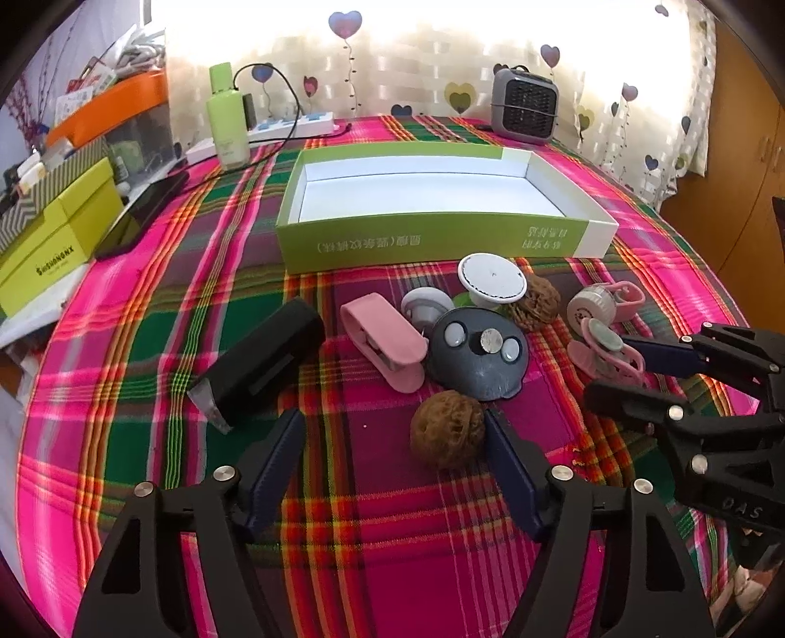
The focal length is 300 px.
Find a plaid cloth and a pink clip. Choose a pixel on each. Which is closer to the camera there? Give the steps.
Plaid cloth: at (382, 545), depth ≈ 9.1 cm
Pink clip: at (377, 329), depth ≈ 12.5 cm
Depths: 9.1 < 12.5
Closer to the camera: plaid cloth
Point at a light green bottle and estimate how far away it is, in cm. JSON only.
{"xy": [224, 107], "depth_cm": 24.9}
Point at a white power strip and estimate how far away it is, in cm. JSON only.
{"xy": [314, 125], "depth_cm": 37.3}
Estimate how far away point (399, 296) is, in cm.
16.8
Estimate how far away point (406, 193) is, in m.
0.242
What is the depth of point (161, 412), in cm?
11.9
